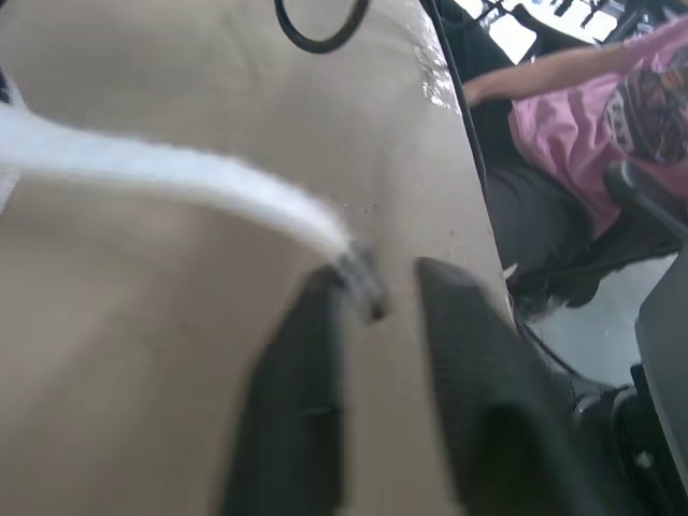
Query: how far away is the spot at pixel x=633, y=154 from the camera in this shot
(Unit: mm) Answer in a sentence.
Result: The spot at pixel x=633, y=154 has a depth from the camera of 691 mm.
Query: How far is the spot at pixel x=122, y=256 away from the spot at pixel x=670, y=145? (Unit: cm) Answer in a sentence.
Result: As the crow flies, the spot at pixel x=122, y=256 to the spot at pixel x=670, y=145 is 79.4 cm.
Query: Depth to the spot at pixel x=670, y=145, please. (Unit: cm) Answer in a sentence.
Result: The camera is separated from the spot at pixel x=670, y=145 by 65.1 cm.
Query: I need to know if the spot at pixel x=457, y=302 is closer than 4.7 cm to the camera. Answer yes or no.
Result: no
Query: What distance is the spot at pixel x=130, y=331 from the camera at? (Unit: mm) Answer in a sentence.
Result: The range from the camera to the spot at pixel x=130, y=331 is 102 mm.
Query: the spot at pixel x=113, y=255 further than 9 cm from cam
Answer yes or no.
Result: yes
